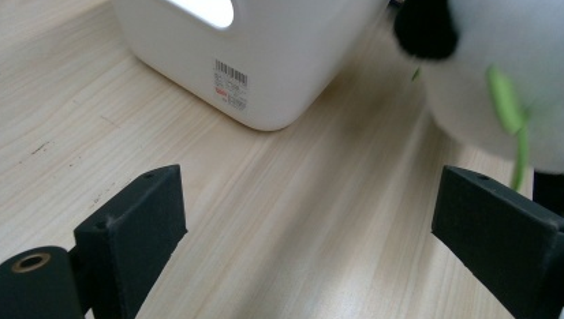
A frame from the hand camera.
Question: Can you estimate how far the spot at pixel [97, 289] is from the spot at pixel [396, 291] (centimetres)?
Answer: 18.4 cm.

Question: whats closer to the camera the spot at pixel [407, 154] or the spot at pixel [251, 86]
Answer: The spot at pixel [251, 86].

Question: Can you tell how far the spot at pixel [335, 44] is from the camera (centimetres)?
Answer: 19.8 cm.

Question: Between the spot at pixel [204, 214] and the spot at pixel [97, 289], which is at greater depth?
Answer: The spot at pixel [204, 214].

